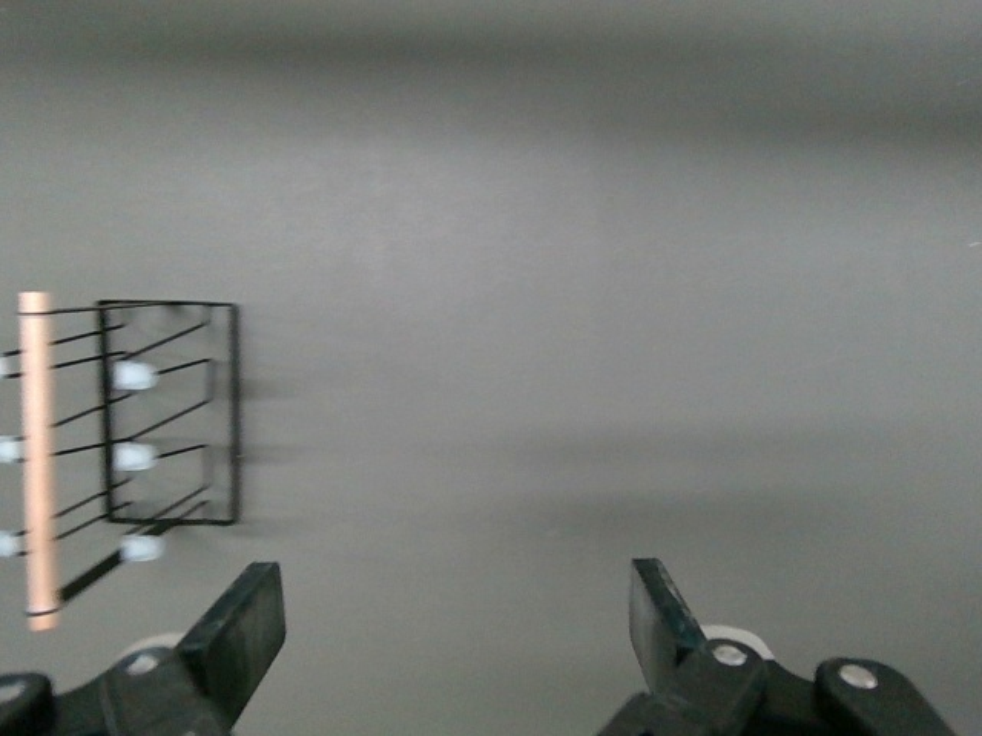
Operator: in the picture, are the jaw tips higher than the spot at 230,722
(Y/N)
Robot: Y.
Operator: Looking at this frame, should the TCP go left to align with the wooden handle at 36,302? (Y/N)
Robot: Y
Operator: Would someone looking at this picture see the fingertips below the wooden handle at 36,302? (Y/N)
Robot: Y.
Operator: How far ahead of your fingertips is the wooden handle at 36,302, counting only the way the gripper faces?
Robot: Approx. 253 mm.
